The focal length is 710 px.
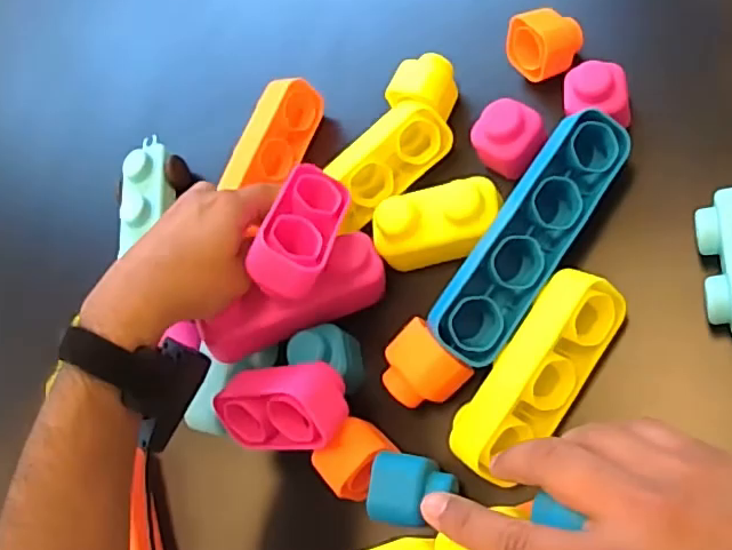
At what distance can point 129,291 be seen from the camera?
14.60 inches

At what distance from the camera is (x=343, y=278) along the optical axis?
457mm

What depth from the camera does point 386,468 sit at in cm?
40.6

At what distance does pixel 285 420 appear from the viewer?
16.61 inches

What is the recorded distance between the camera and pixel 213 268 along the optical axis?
410 millimetres

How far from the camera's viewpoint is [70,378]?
35.3 centimetres

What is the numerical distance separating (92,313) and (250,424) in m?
0.126

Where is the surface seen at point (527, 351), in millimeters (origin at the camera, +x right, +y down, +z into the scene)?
(91, 45, 395)

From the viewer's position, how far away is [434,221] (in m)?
0.462

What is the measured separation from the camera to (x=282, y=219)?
430 millimetres

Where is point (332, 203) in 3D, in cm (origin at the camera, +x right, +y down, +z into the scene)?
(-2.2, -4.6, 45.9)

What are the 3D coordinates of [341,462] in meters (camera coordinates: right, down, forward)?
(-0.018, 0.115, 0.425)

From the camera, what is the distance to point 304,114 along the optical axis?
22.49 inches
